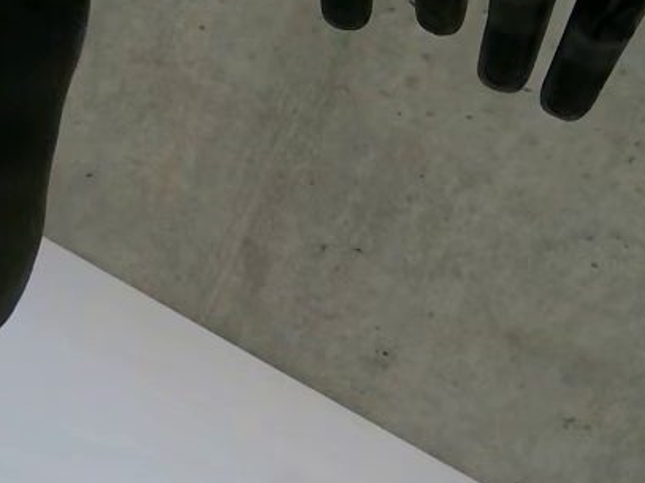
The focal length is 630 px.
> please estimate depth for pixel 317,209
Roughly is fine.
~27 in
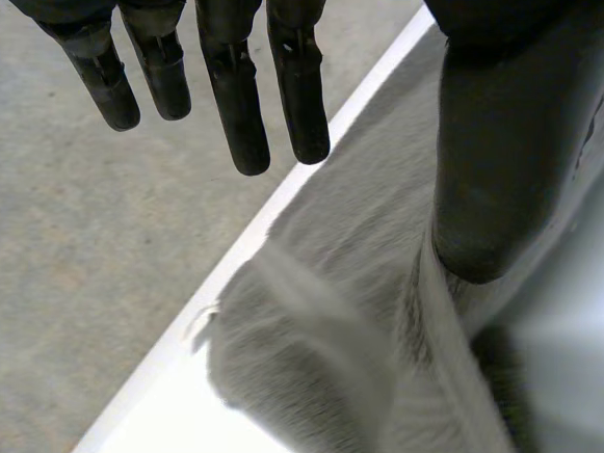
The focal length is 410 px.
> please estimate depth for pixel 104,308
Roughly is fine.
~22 in
